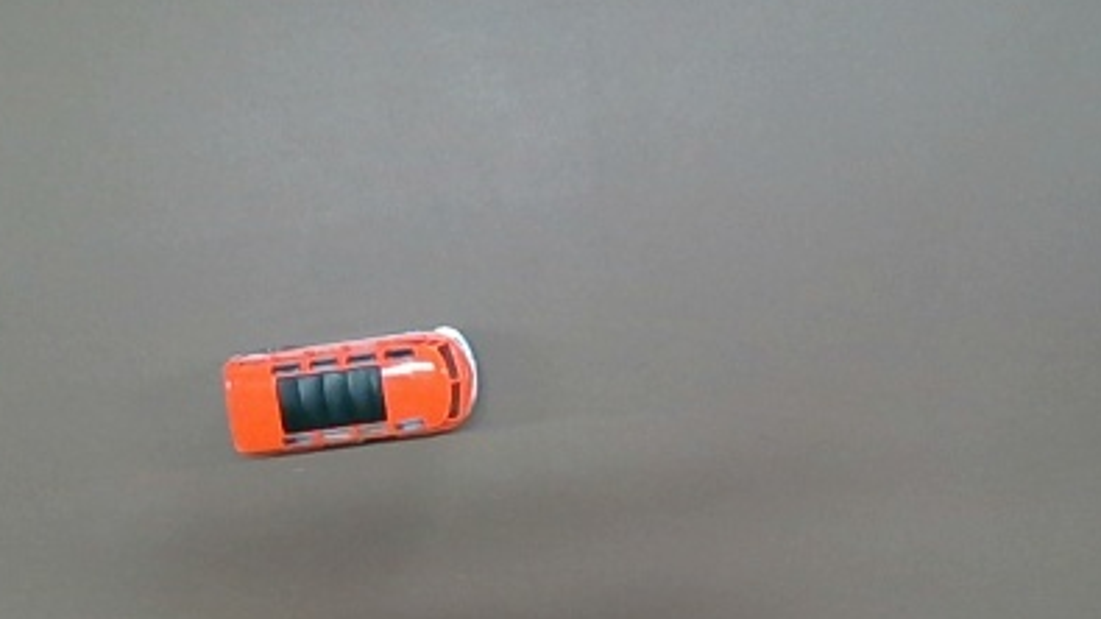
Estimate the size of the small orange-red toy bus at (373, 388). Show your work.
Actual size ~ 12.1 cm
Edge pixels: (227, 409), (475, 375)
Size in pixels = sqrt((475 - 227)**2 + (409 - 375)**2) = 250 px
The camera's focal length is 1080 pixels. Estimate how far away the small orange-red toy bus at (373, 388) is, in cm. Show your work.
Distance from the camera = focal length * actual size / size in pixels = 1080 * 12.1 / 250 = 52.3 cm
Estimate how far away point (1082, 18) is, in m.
0.538
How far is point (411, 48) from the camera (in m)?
0.539
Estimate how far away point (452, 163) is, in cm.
54.8
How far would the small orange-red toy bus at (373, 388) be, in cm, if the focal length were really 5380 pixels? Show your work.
Distance from the camera = focal length * actual size / size in pixels = 5380 * 12.1 / 250 = 260.4 cm
